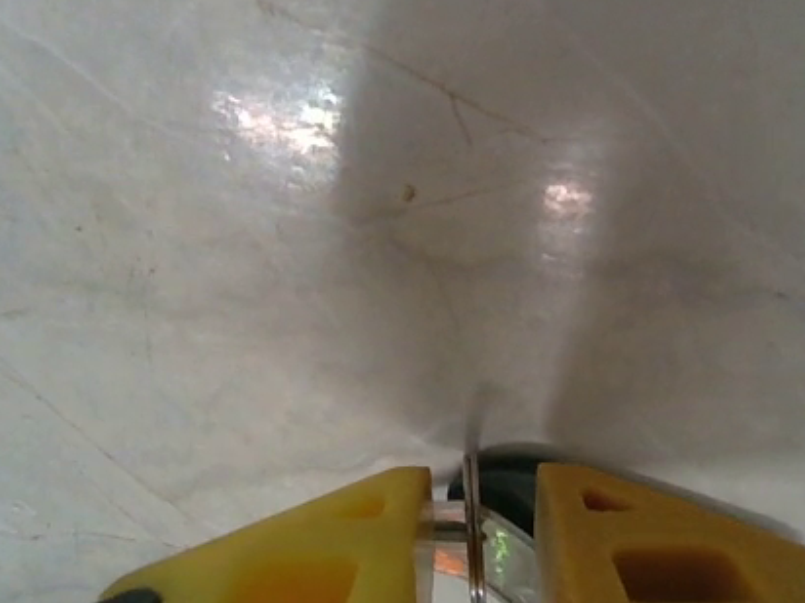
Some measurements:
The gripper should point straight at the key located at <475, 539>. How far must it move in each in-plane direction? Measure in inches. Leave out the unit. Count right and down as positive.
Answer:
0.0, 0.4
